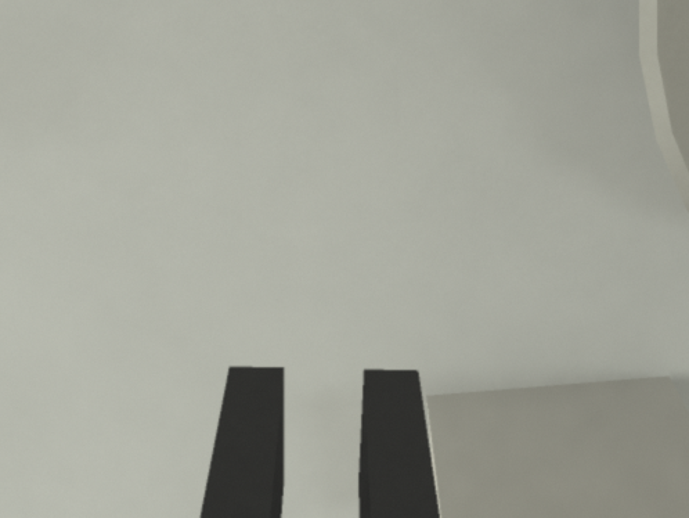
Question: distance left right from fingers to point (619, 205)? (in centimeters) Tell me briefly.
Answer: It comes to 7.8 centimeters right.

Question: Identify whether point (685, 395) is left or right of the gripper in the image. Tell me briefly.
Answer: Right, no doubt.

Question: how much further does the gripper need to advance to be level with point (685, 395)
(in centimeters) Tell me briefly.
Answer: Around 10.4 centimeters to go.

